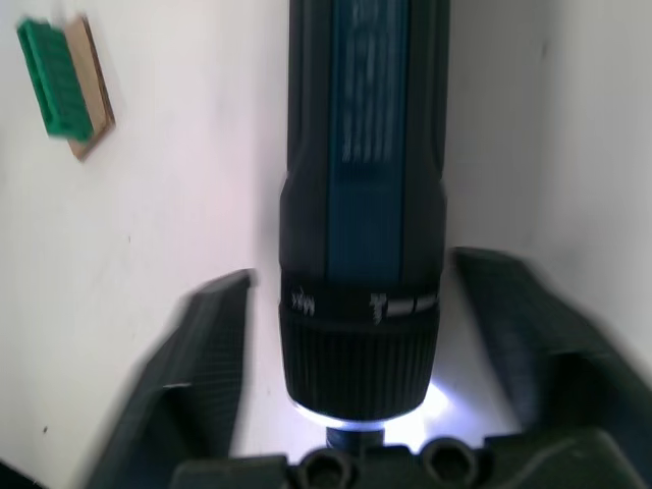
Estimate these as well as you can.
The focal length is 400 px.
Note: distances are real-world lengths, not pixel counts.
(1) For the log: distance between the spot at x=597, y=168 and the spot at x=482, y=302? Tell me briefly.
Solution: Estimated: 4 cm.
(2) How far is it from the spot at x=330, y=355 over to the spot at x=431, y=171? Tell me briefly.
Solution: I'd say 5 cm.
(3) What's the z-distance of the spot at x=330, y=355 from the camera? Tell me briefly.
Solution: The camera is 9 cm from the spot at x=330, y=355.
